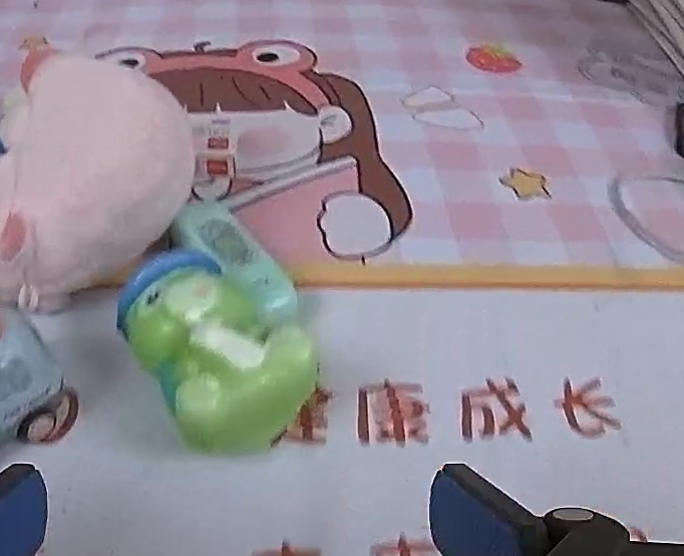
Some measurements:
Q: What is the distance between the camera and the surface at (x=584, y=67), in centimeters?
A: roughly 47.8 centimeters
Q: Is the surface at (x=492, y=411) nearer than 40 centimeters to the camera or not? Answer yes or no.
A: yes
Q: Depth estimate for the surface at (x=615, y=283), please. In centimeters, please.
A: roughly 32.1 centimeters
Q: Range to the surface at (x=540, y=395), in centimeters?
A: roughly 27.2 centimeters
